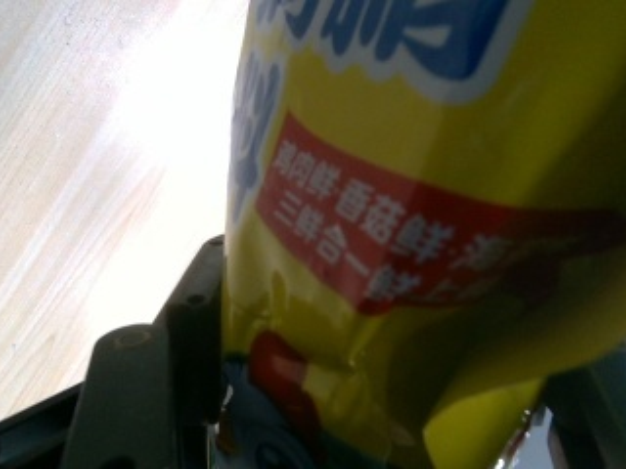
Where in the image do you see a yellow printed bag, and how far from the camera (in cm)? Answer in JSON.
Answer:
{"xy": [437, 176], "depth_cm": 4.5}

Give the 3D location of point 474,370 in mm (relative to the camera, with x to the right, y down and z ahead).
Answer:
(23, 19, 61)

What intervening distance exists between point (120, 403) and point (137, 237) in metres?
0.267

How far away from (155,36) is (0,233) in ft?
0.388

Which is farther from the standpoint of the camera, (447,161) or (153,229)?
(153,229)

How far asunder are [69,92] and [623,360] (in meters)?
0.207

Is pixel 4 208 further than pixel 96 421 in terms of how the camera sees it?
Yes

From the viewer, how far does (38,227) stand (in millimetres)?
210

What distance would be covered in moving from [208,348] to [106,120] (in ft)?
0.566

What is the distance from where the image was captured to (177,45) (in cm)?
22.1

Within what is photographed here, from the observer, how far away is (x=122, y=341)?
0.069m

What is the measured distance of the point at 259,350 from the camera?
6.7cm

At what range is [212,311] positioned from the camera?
0.079 m

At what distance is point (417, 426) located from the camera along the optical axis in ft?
0.202

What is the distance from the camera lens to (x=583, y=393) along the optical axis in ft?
0.210

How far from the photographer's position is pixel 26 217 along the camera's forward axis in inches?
7.85

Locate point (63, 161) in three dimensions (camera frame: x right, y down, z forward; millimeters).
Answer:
(-119, -35, 199)

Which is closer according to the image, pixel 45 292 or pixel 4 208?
pixel 4 208
